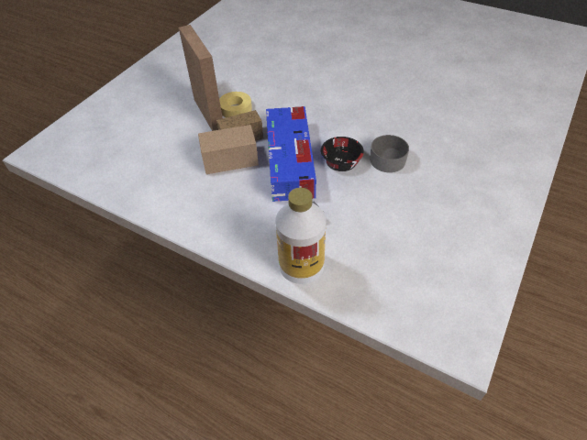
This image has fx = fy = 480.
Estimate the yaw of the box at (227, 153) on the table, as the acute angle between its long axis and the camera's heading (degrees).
78
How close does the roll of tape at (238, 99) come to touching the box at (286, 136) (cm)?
5.8
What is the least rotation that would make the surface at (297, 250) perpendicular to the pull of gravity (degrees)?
90
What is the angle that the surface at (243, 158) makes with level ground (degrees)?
90
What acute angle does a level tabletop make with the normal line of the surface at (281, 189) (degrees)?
0
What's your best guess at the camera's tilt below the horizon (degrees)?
50
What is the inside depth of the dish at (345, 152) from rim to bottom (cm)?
2.2
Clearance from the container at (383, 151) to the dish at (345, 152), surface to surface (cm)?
1.2
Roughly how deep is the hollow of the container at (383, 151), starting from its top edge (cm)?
2.7
